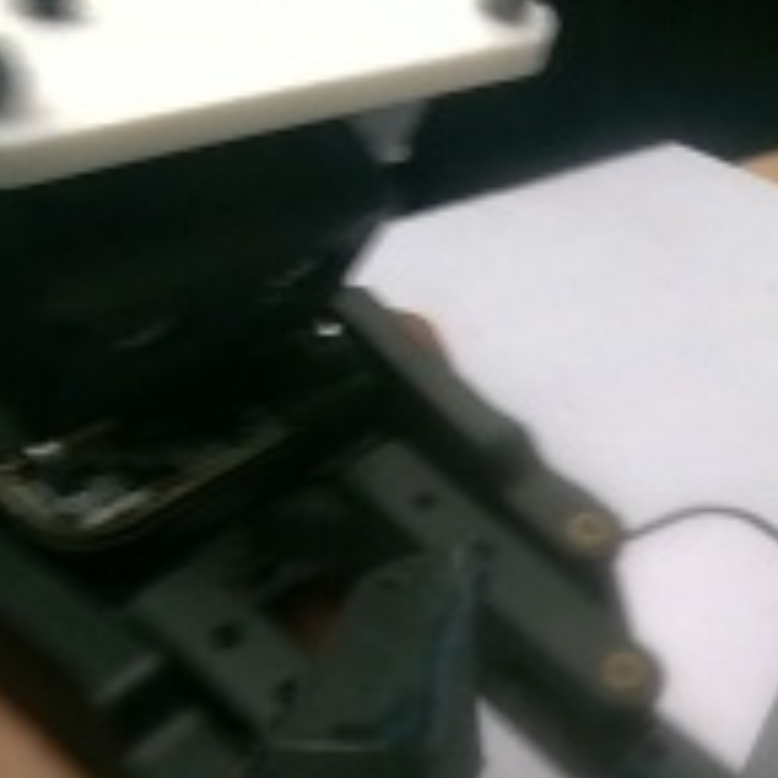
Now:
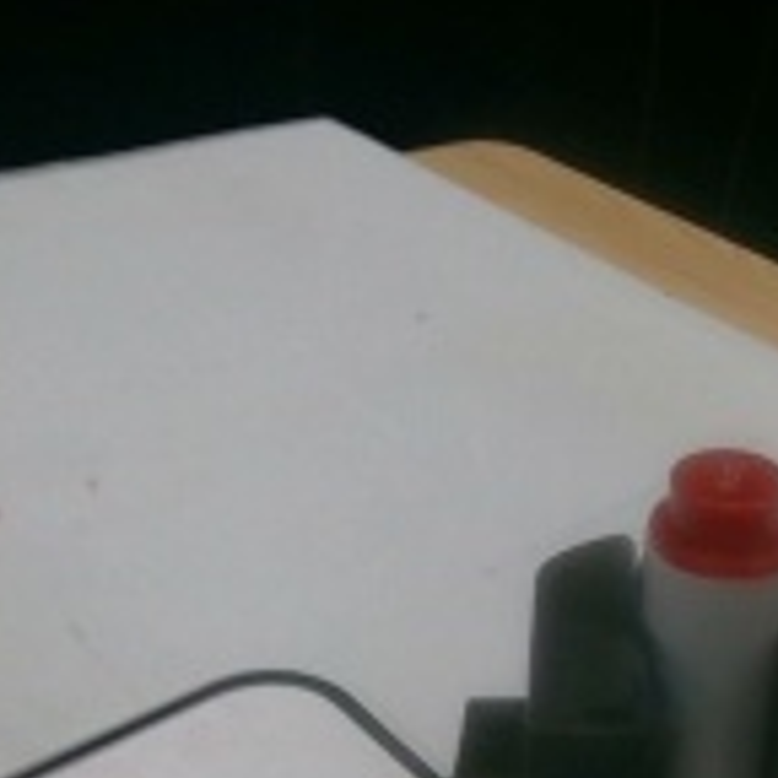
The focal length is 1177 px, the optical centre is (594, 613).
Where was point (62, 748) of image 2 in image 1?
hidden
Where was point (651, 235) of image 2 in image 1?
out of view
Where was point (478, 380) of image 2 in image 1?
out of view
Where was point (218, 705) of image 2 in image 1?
[678, 527]
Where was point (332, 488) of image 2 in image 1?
[725, 404]
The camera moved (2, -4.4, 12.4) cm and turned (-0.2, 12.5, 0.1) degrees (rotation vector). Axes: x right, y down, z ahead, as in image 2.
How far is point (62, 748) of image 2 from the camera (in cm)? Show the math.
In image 1: hidden, so can't triangulate
Depth by eye ≈ 21.3 cm
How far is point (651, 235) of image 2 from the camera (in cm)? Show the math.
In image 1: out of view, so can't triangulate
Depth by eye ≈ 47.4 cm
